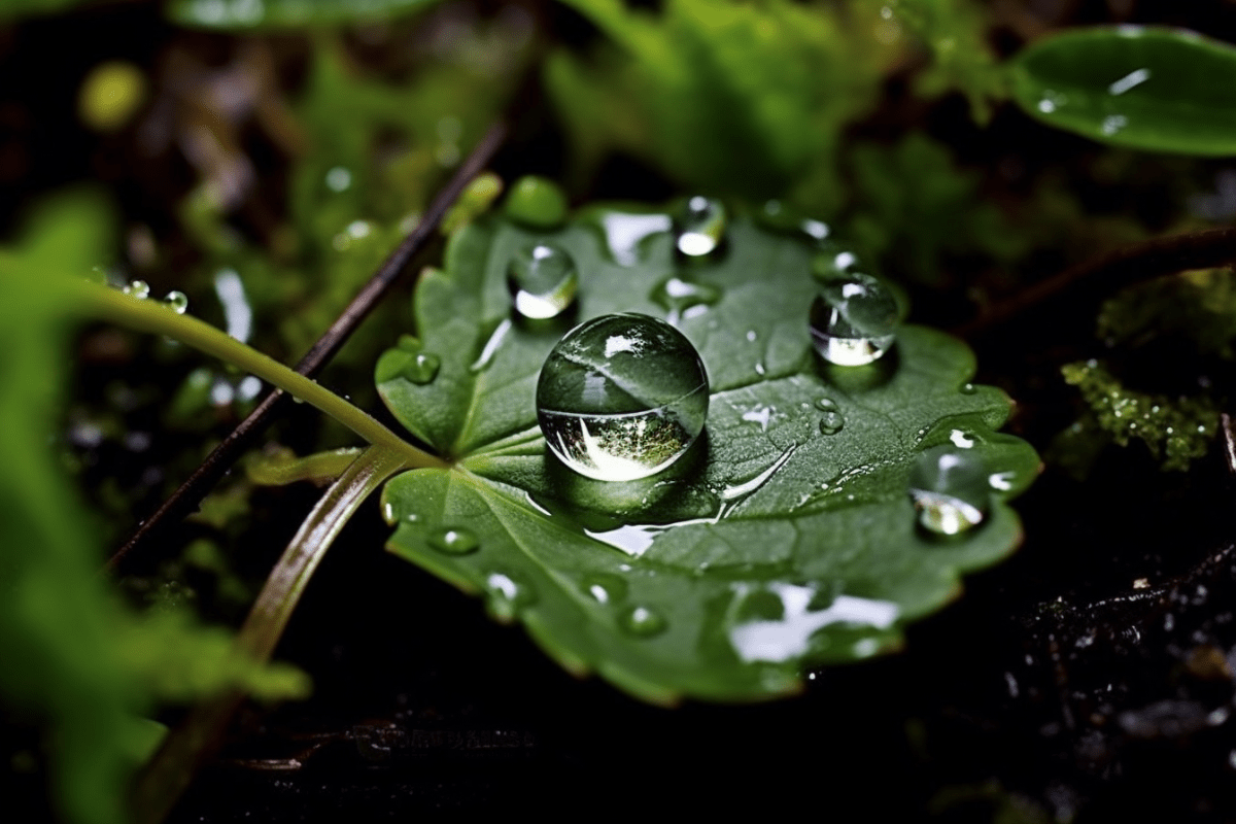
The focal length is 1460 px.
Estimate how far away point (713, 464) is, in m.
0.054
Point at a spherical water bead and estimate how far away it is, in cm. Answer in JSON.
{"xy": [622, 397], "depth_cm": 5.3}
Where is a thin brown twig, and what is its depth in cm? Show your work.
Pixel: (314, 354)
Opposite edges: (113, 570), (503, 125)
Span in the image = sqrt((503 - 113)**2 + (570 - 125)**2) = 592 px
True span ~ 2.4 cm
Depth = focal length * true span / span in the image = 1460 * 2.4 / 592 = 5.9 cm
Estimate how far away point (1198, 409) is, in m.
0.057
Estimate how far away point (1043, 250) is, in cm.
7.1
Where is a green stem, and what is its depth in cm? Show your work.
Pixel: (243, 358)
Opposite edges: (76, 284), (444, 462)
Span in the image = sqrt((444 - 76)**2 + (462 - 284)**2) = 409 px
True span ~ 1.4 cm
Depth = focal length * true span / span in the image = 1460 * 1.4 / 409 = 5.0 cm
